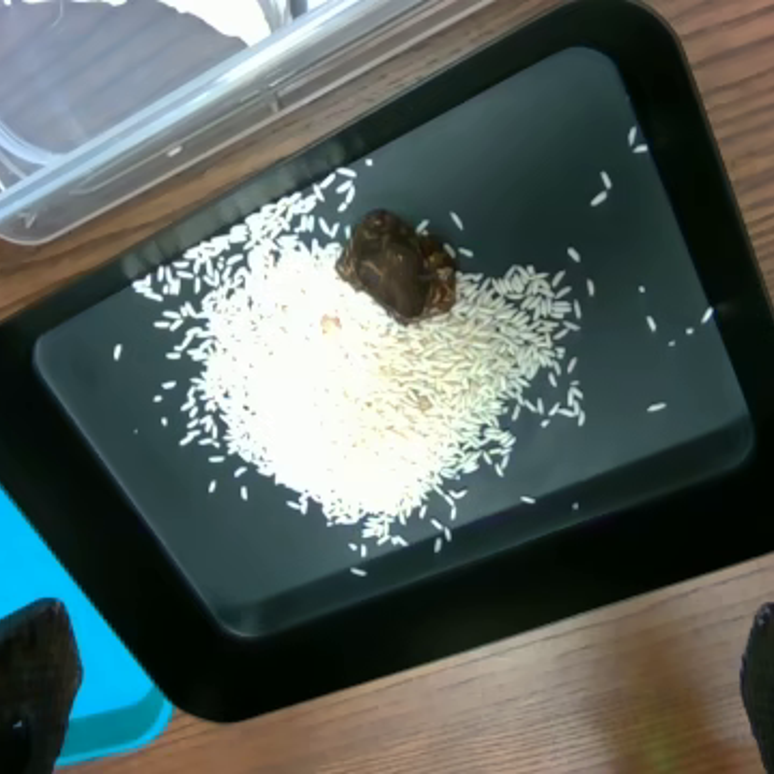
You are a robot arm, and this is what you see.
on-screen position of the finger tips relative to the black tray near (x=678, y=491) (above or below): below
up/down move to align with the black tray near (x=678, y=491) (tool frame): down: 3.2 in
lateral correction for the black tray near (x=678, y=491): right
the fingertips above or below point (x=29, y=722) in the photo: above
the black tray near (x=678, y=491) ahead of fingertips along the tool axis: 6.4 in
